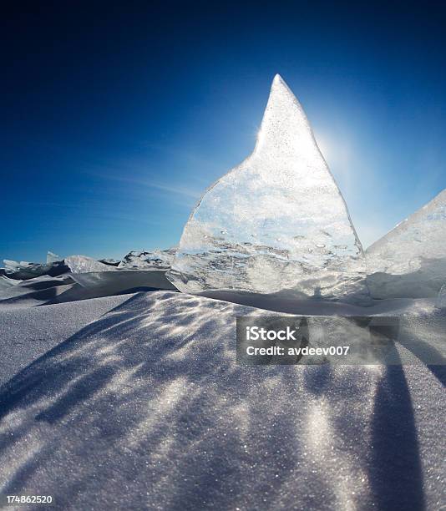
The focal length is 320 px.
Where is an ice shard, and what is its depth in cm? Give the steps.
Pixel: (274, 220)
Endpoints: (254, 290), (299, 103)
Apparent size = sqrt((299 - 254)^2 + (290 - 103)^2) = 192 px
True size ≈ 70.0 cm
Distance = focal length * true size / apparent size = 320 * 70.0 / 192 = 116.7 cm
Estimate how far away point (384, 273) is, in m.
1.21
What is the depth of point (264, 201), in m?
1.17
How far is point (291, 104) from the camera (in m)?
1.25
